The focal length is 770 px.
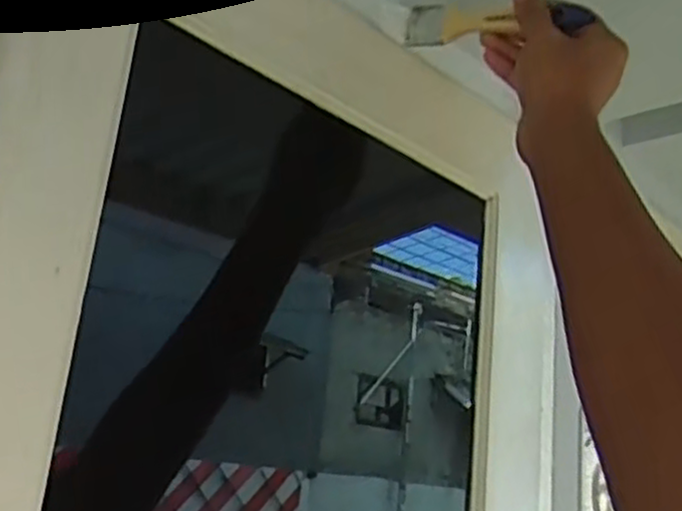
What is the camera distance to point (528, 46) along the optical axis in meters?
0.545

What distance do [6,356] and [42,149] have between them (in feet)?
0.349

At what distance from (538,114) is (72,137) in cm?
29.8

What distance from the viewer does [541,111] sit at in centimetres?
51.5

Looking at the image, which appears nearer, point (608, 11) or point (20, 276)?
point (20, 276)

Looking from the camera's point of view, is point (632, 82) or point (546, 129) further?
point (632, 82)

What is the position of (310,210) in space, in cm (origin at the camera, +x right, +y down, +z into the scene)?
(-2.8, -4.2, 71.3)

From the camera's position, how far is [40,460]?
375 millimetres

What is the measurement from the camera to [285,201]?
0.707 metres

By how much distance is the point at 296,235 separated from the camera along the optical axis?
0.711 meters

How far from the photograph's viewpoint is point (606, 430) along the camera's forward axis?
0.368 m

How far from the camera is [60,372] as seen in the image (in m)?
0.389

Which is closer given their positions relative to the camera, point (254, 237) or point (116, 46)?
point (116, 46)

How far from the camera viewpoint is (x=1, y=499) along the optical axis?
35.7 centimetres

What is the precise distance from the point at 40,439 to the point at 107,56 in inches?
8.15

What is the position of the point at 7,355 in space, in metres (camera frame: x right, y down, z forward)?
(-0.160, 0.048, 0.369)

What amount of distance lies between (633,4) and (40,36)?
88.8 cm

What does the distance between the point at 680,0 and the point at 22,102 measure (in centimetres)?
87.3

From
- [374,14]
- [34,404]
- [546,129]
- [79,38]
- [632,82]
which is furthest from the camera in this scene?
[632,82]

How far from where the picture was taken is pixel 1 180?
377mm

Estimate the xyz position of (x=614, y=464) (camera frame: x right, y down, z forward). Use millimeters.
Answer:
(127, 97, 356)

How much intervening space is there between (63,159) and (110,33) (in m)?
0.081

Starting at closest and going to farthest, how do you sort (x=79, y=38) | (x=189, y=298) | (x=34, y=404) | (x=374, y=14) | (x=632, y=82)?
(x=34, y=404), (x=79, y=38), (x=374, y=14), (x=189, y=298), (x=632, y=82)
